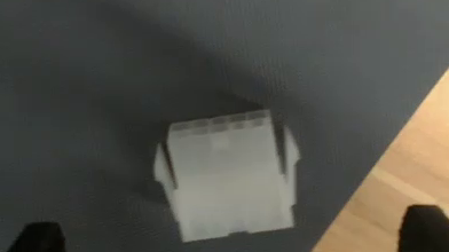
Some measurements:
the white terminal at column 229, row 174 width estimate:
0.031m
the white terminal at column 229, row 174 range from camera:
0.151m
